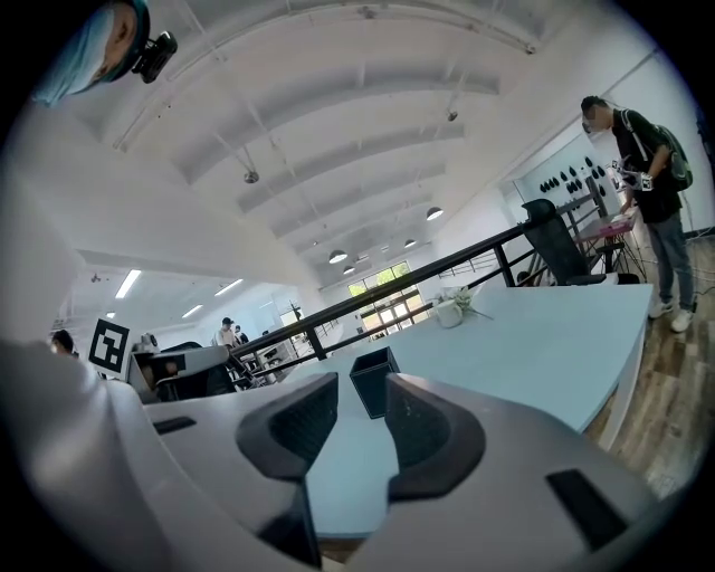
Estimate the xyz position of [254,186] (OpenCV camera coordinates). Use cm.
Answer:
(-219.2, -216.2, 288.1)

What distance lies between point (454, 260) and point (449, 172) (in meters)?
5.581

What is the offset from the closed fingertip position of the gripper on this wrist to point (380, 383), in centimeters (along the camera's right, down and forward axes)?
(4.9, 13.3, 19.9)

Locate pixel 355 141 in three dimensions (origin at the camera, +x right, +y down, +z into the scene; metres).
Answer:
(-0.066, -3.103, 2.877)

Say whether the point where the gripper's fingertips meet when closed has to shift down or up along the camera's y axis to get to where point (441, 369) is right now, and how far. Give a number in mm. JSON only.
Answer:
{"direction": "down", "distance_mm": 161}

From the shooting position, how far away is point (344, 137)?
8.892ft

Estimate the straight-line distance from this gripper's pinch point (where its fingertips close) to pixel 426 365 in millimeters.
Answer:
435

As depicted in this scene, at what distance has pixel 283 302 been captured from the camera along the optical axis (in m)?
5.598

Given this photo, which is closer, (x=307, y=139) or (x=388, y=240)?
(x=307, y=139)

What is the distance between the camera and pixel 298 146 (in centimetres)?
251.8

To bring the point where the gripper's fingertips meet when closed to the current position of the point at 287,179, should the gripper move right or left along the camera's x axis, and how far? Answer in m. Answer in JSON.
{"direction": "left", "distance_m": 1.545}

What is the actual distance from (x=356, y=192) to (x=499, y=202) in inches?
159.69

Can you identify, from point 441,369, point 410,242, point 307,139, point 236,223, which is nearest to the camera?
point 441,369

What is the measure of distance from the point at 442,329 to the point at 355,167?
4.268m

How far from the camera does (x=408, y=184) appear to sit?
4.732 m

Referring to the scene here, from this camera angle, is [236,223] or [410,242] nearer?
[236,223]

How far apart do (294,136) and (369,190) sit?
2679mm

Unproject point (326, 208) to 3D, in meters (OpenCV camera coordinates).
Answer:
(-0.940, -2.365, 4.616)

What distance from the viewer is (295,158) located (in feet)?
8.978

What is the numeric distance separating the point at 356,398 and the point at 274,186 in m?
4.173

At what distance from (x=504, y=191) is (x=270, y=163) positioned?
18.449 ft

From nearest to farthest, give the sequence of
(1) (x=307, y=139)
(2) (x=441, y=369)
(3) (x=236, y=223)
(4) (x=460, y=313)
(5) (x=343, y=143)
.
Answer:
(2) (x=441, y=369), (4) (x=460, y=313), (1) (x=307, y=139), (5) (x=343, y=143), (3) (x=236, y=223)

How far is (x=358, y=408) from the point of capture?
0.383 meters

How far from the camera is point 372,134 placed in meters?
2.819

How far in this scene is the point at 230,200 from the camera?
2.864 metres

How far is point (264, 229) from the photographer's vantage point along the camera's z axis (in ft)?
14.019

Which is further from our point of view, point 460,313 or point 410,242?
point 410,242
